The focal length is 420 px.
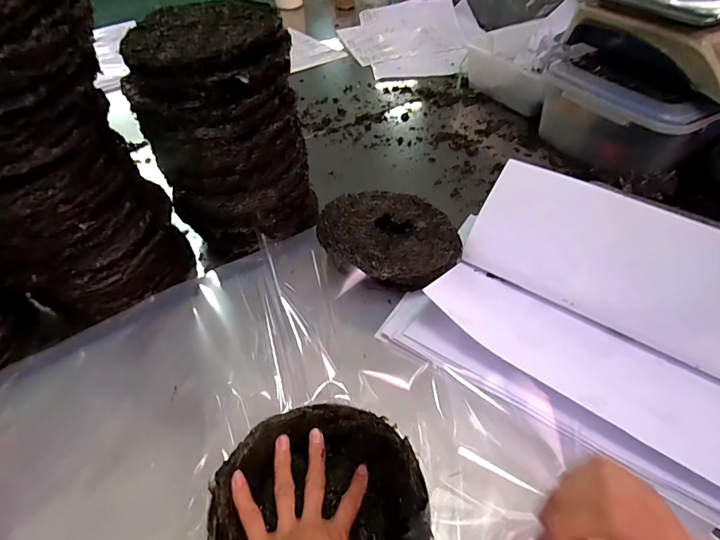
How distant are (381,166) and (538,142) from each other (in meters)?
0.35

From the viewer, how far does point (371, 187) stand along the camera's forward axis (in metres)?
0.81

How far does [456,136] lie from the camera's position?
36.22 inches

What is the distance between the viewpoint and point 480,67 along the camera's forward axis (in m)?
1.02

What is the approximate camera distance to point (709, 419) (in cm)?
47.1

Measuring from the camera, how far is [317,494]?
381mm

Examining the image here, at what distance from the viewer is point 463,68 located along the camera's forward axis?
1113 millimetres

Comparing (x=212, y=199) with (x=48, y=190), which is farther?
(x=212, y=199)

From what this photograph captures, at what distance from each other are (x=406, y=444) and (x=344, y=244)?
0.930 ft

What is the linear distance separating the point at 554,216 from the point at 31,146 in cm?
61.0

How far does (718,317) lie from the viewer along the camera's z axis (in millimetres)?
490

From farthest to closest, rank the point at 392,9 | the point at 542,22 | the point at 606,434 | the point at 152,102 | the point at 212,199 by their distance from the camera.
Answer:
the point at 392,9 > the point at 542,22 > the point at 212,199 > the point at 152,102 > the point at 606,434

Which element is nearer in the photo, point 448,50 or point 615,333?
point 615,333

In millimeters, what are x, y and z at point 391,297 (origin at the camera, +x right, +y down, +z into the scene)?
(46, 39, 588)

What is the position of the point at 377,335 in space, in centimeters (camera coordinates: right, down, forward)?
(2.4, 8.6, 55.1)

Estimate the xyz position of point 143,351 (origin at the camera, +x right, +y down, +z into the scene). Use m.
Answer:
(-0.275, 0.103, 0.539)

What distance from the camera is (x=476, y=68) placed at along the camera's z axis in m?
1.04

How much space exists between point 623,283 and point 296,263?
18.24 inches

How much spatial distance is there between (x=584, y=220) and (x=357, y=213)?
0.32 meters

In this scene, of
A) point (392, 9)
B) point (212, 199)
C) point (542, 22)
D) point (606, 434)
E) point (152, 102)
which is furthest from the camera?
point (392, 9)

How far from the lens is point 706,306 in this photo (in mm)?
494

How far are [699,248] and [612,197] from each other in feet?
0.37

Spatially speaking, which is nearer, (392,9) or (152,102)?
(152,102)
